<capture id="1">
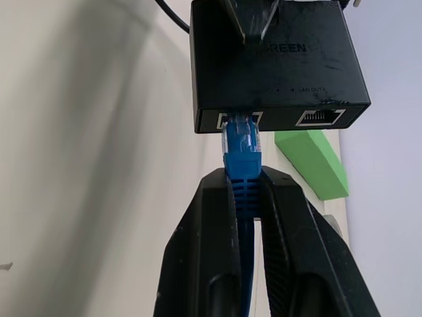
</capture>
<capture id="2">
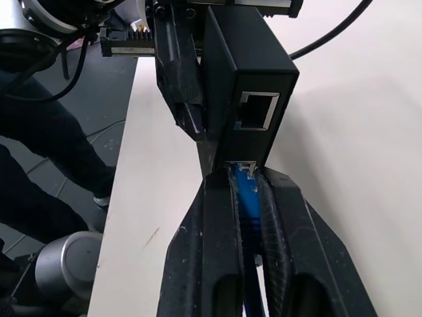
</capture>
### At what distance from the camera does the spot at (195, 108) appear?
About 10.3 centimetres.

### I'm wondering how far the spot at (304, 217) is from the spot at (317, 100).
approx 22.7 centimetres

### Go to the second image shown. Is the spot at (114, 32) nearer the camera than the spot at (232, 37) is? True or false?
false

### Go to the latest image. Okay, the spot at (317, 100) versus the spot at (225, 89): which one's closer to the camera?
Closer: the spot at (225, 89)

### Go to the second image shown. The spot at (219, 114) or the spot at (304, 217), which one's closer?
The spot at (304, 217) is closest.

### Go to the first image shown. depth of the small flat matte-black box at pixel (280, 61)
It's about 10.9 centimetres away.

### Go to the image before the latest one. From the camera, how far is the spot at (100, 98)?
The depth is 20.2 centimetres.

